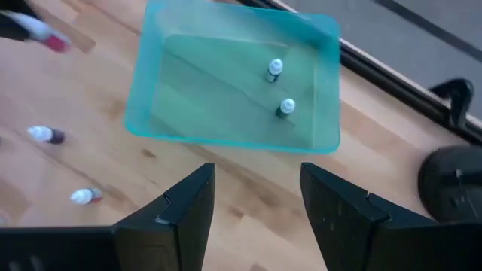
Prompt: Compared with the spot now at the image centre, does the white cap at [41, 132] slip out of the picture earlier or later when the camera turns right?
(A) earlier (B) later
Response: A

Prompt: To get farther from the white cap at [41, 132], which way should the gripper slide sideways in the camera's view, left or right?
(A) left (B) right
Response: B

